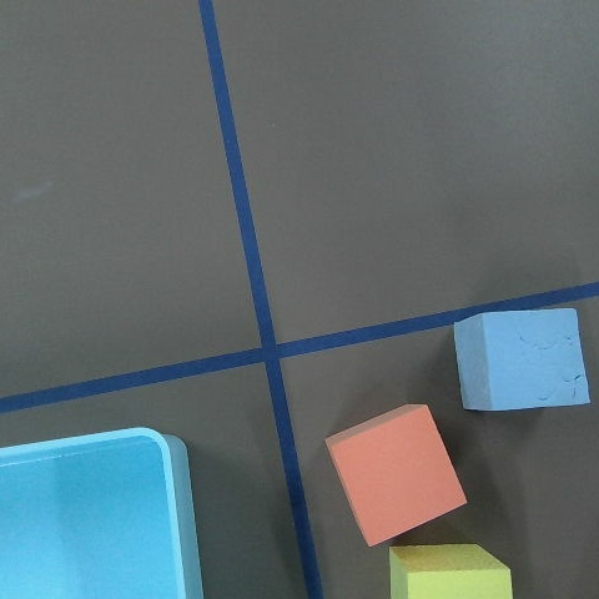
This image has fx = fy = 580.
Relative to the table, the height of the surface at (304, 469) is 0.0 cm.
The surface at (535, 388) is 5.8 cm above the table.
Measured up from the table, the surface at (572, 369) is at 5.7 cm.
